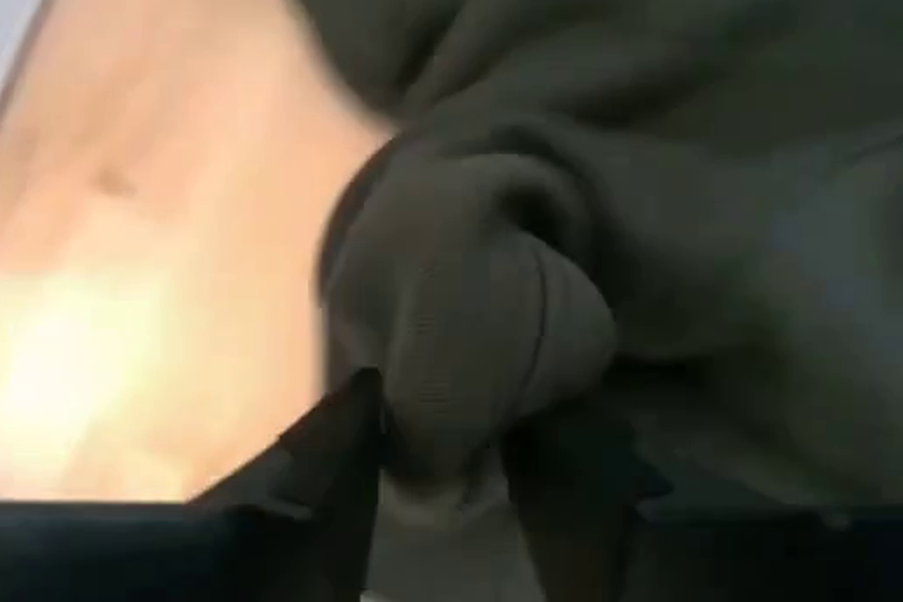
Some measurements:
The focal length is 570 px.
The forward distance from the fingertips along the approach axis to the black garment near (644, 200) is 0.043 m.
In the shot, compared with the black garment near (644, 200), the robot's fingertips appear lower.
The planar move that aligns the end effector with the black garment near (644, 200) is 0.055 m right and 0.029 m up.
